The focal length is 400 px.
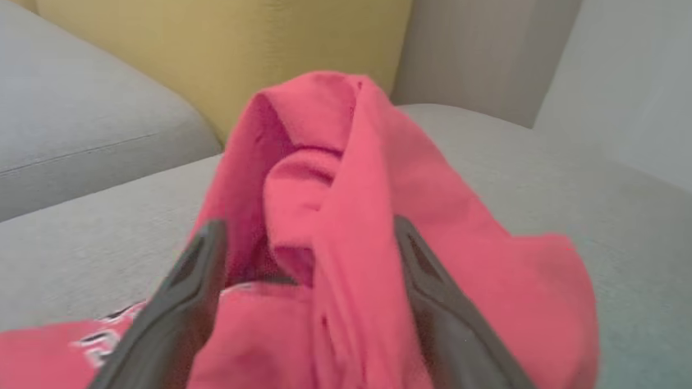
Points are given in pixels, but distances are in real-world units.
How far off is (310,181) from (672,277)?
31.9 cm

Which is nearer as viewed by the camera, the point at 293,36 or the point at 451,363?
the point at 451,363

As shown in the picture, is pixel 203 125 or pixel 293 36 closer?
pixel 293 36

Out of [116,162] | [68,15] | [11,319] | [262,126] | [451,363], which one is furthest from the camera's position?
[68,15]

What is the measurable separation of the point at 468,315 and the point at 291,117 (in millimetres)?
86

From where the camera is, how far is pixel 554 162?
463 millimetres

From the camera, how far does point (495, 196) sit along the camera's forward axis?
368 mm

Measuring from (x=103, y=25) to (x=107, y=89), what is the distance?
27.9 cm

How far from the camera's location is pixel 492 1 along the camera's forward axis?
0.58 meters

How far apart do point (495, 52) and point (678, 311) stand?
424mm

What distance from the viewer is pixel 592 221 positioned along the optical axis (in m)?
0.36

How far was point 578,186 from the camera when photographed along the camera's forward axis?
41.8 centimetres

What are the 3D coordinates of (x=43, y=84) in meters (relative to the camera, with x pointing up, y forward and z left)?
(0.150, 0.499, 0.410)

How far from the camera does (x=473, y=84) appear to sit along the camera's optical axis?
63.2 centimetres

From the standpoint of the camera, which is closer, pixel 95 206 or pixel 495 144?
pixel 95 206

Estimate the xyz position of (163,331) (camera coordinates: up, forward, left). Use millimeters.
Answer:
(-26, 72, 34)

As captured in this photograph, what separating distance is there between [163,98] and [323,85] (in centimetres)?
50.7

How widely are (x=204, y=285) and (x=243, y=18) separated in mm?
468

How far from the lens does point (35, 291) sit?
0.658 feet

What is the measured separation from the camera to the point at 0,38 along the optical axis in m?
0.65

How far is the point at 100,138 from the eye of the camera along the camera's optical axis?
0.44 meters

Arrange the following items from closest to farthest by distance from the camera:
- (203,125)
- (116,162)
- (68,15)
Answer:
(116,162) → (203,125) → (68,15)

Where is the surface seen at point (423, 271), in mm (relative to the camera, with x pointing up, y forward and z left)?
(-17, 90, -17)
